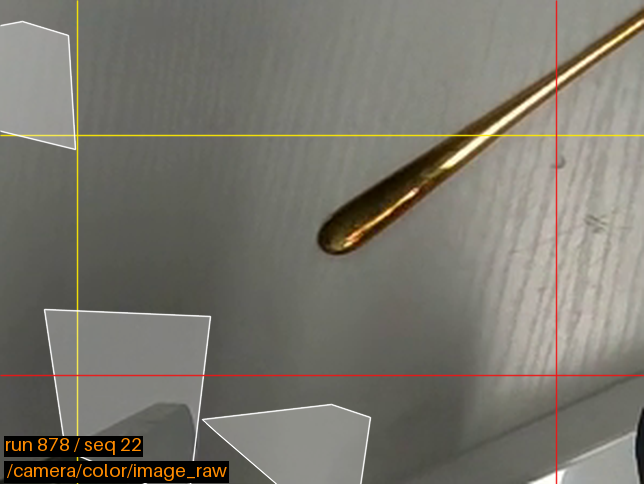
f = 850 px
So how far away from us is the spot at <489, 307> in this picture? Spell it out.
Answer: Two hundred thirty-six millimetres.
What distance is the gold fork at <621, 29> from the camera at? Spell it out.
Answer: Two hundred thirty-one millimetres.
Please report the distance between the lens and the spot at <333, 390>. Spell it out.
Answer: Two hundred thirty-nine millimetres.
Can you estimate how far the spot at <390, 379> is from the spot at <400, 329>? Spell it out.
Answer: Fifteen millimetres.
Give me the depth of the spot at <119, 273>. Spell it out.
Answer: Two hundred forty-four millimetres.
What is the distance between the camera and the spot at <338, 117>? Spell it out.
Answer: Two hundred thirty-nine millimetres.
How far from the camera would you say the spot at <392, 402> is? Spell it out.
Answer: Two hundred thirty-eight millimetres.
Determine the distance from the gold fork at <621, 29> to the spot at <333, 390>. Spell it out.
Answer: One hundred twenty-eight millimetres.
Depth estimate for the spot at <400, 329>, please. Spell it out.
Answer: Two hundred thirty-eight millimetres.
